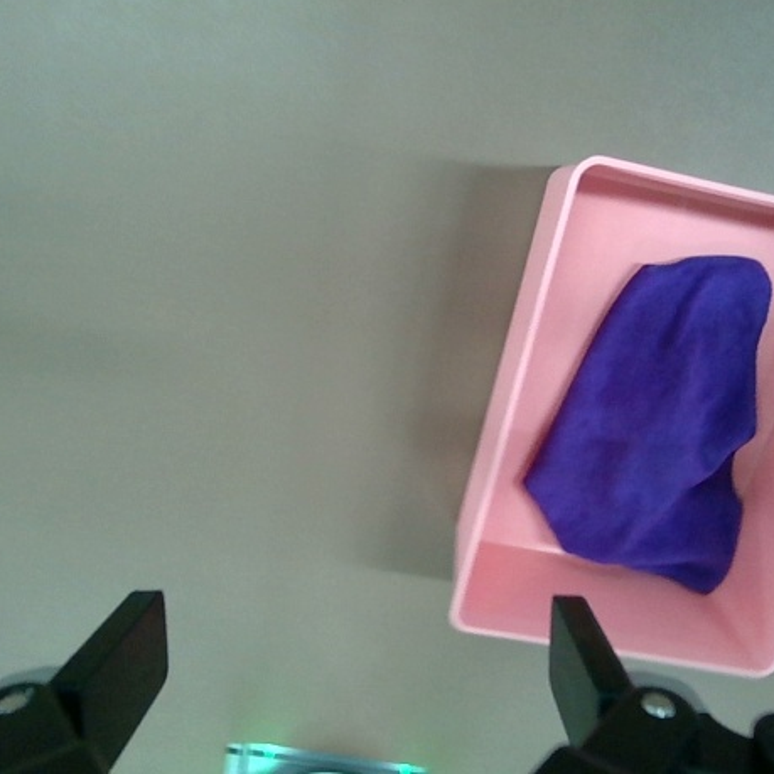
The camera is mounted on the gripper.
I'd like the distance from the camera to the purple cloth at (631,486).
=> 49.6 cm
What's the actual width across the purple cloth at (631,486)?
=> 14.2 cm
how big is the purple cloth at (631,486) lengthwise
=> 24.5 cm
